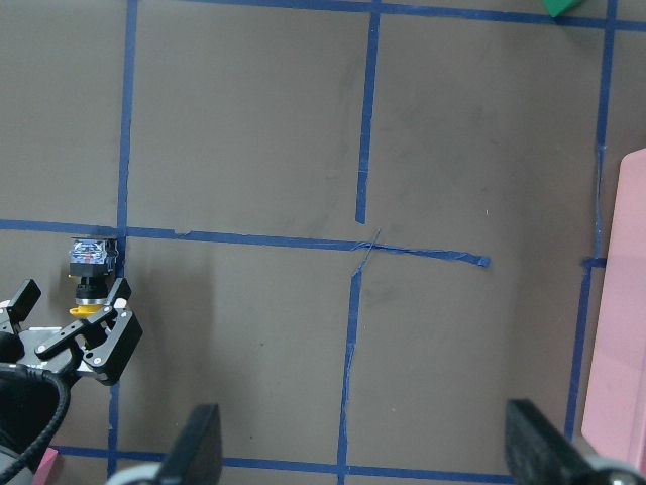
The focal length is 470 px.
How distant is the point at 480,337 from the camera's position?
18.93 inches

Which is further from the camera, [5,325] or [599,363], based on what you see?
[599,363]

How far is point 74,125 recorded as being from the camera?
0.47 meters

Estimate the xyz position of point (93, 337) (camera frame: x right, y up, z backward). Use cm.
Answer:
(-19.2, -7.7, -38.8)

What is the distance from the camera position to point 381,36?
1.531ft

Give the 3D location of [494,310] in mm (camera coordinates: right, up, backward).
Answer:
(174, -68, -479)

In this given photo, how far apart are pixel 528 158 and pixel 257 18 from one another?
0.999 feet

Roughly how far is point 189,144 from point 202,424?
1.274ft

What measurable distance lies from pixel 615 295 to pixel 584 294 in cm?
2.9

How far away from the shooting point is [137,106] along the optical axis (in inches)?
18.57

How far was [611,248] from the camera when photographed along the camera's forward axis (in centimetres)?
47.1

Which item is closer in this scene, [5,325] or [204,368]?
[5,325]

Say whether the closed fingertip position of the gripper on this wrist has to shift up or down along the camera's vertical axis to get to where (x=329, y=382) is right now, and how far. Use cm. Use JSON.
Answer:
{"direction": "down", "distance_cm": 8.4}

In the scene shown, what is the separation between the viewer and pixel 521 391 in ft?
1.58

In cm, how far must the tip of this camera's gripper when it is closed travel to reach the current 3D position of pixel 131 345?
29.8

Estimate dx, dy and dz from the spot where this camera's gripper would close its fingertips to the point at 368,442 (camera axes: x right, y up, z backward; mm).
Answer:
(34, -147, -326)

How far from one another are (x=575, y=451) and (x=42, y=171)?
517 millimetres

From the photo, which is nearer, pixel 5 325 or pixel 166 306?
pixel 5 325

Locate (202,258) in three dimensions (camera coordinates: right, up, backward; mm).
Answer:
(-124, -14, -479)

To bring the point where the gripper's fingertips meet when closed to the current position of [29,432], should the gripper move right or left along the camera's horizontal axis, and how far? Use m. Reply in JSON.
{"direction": "left", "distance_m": 0.219}

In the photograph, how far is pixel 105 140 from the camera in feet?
1.55

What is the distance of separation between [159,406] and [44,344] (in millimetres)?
162

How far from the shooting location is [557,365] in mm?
482

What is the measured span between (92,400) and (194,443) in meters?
0.43

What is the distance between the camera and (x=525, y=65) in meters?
0.47
